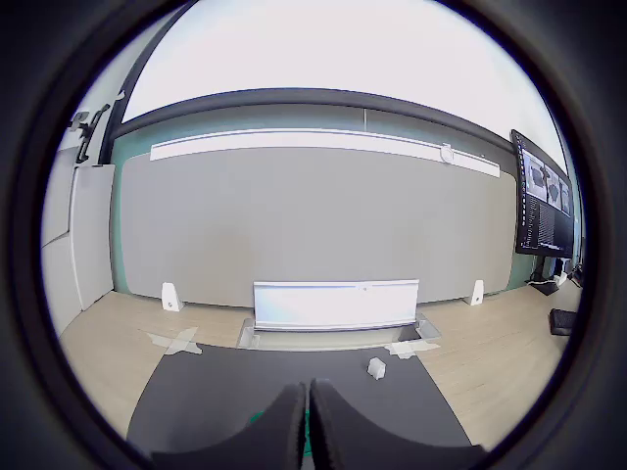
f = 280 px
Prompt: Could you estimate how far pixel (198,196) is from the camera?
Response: It's roughly 18.3 inches from the lens.

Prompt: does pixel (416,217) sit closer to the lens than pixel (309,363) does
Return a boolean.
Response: false

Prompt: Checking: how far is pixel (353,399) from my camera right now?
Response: I'd estimate 11.1 inches.

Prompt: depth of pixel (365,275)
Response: The camera is 20.4 inches from pixel (365,275).

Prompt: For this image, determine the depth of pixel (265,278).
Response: Looks like 19.9 inches.

